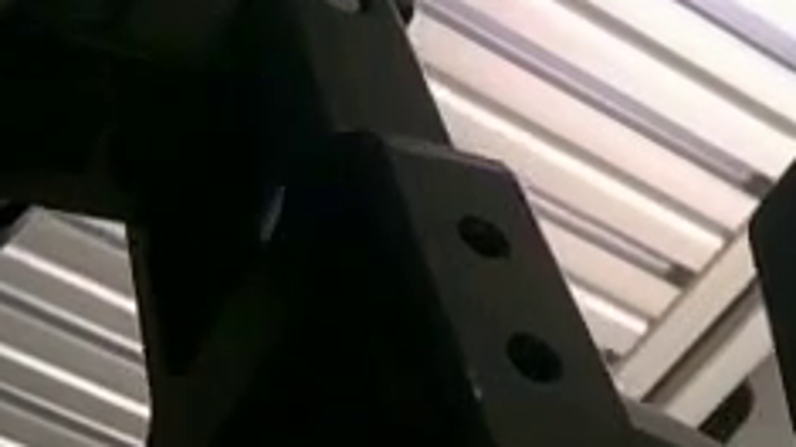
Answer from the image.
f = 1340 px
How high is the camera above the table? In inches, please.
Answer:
12.4
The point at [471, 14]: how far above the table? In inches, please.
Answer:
0.0
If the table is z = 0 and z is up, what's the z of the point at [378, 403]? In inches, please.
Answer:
10.2
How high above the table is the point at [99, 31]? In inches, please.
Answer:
9.1
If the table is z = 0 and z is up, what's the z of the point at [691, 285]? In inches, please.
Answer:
0.0
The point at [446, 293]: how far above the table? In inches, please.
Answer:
10.0
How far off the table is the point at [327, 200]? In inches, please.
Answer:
9.6
